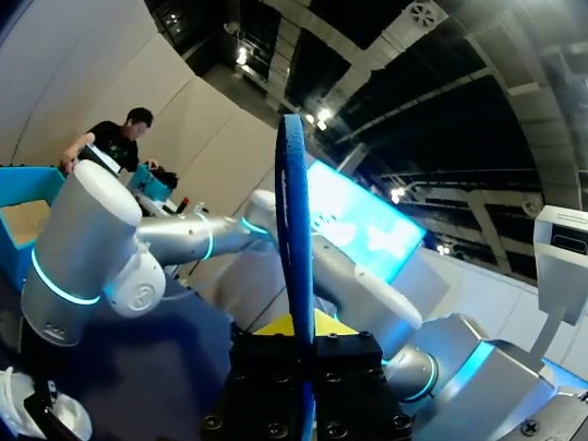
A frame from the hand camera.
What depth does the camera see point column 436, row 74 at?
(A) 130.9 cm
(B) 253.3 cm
(B)
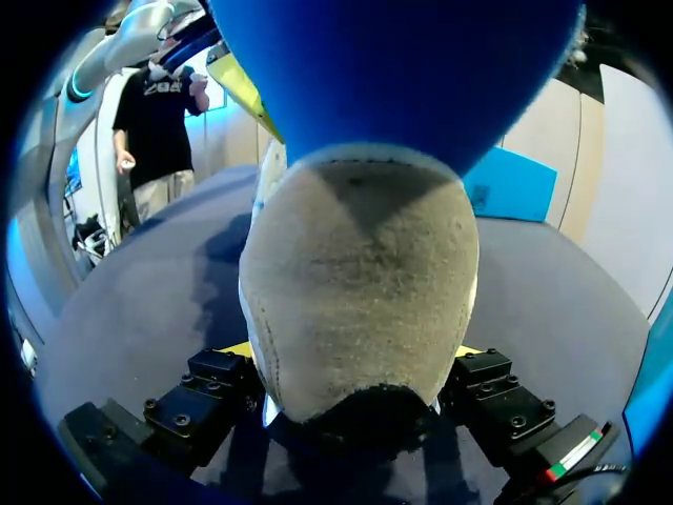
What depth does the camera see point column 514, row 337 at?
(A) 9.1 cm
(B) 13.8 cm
(B)
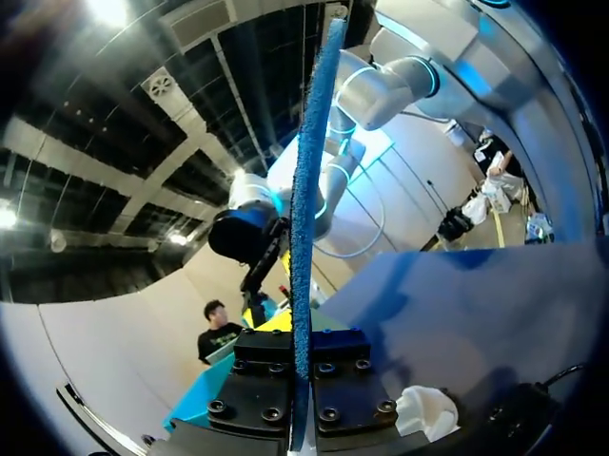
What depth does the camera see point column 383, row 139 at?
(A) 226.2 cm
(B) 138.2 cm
(B)
